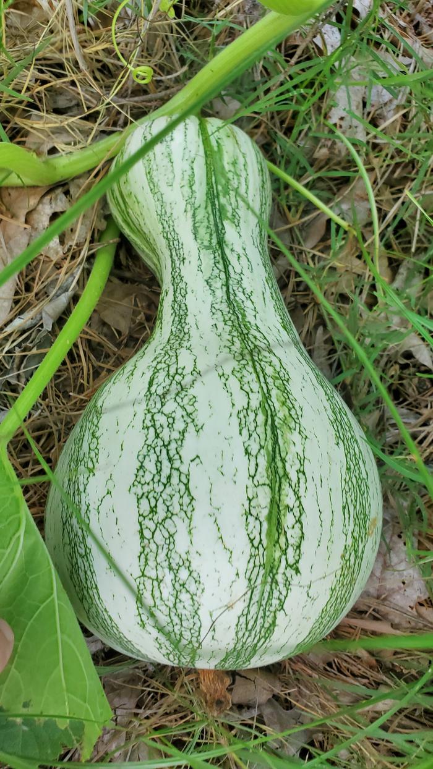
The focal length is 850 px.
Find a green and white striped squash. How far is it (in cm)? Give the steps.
Location: (211, 436)
Opposite edges: (199, 120), (222, 667)
Apparent size = sqrt((222 - 199)**2 + (667 - 120)**2) = 547 px
Actual size ~ 29.0 cm
Distance from the camera = focal length * actual size / apparent size = 850 * 29.0 / 547 = 45.1 cm
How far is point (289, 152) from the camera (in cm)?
58.1
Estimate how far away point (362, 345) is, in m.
0.575
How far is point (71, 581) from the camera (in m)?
0.468
